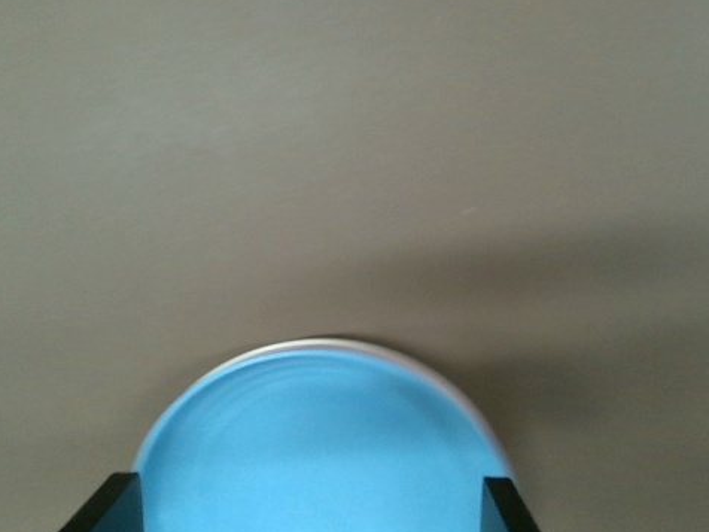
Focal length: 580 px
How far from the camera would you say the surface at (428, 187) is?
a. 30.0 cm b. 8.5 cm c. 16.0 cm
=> a
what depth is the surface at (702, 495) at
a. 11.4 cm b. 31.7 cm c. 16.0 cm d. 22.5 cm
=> b
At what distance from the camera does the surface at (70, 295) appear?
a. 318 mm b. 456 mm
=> a
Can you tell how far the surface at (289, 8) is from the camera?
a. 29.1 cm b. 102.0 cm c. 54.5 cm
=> a
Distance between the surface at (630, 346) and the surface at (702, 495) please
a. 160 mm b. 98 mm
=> b
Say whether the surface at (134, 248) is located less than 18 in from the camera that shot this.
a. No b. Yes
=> b
